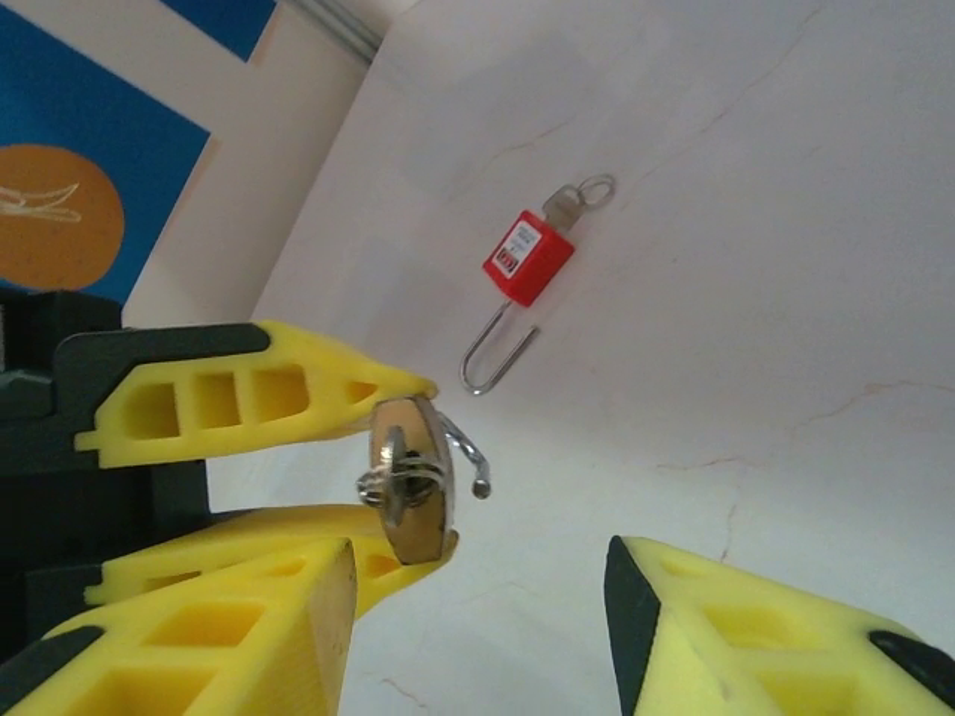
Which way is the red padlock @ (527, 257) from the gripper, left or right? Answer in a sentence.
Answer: To reach the red padlock @ (527, 257), the hand has to go right.
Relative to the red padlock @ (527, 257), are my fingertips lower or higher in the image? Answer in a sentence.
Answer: The fingertips are lower in the image.
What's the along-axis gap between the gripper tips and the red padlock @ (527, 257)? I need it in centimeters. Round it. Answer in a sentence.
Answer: Only counting the approach direction, the red padlock @ (527, 257) is forward of the fingertip plane by 25 centimeters.
